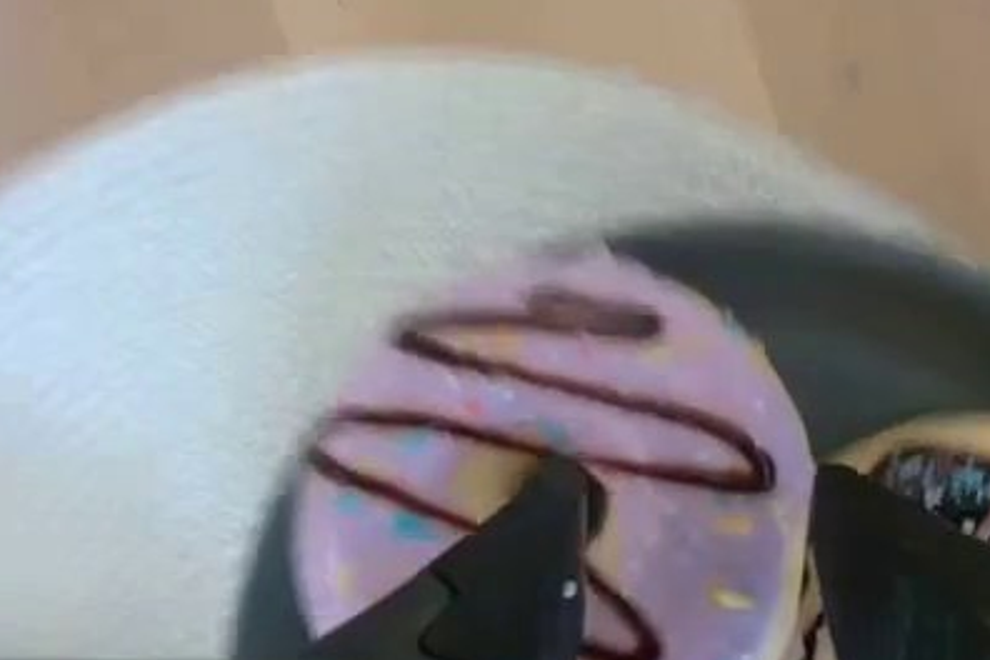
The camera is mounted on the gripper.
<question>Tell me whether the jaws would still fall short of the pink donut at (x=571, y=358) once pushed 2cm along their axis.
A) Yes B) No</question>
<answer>B</answer>
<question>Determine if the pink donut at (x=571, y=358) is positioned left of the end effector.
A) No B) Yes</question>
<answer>B</answer>
